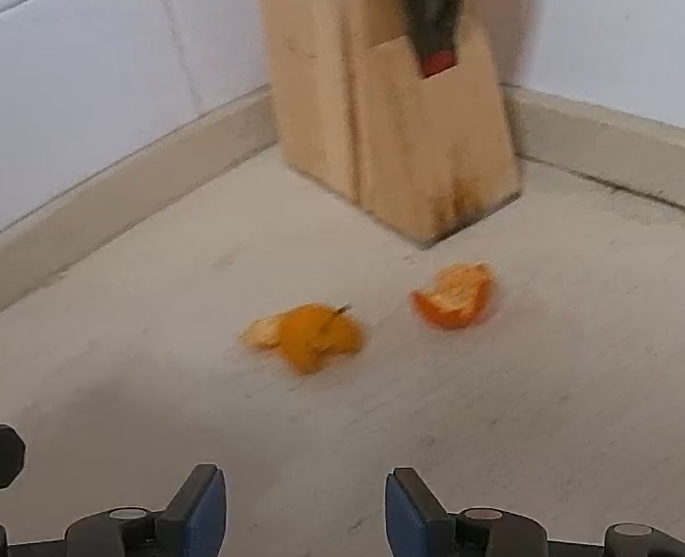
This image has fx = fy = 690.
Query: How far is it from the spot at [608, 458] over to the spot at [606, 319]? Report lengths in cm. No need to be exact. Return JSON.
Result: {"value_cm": 8}
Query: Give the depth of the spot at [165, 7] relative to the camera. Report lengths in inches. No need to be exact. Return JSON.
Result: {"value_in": 17}
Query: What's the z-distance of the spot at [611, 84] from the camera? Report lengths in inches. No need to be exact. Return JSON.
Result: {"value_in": 14}
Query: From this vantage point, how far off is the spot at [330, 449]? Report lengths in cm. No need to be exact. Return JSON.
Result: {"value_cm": 27}
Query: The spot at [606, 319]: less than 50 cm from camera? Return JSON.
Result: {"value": true}
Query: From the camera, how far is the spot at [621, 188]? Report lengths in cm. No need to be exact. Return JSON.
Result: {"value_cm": 38}
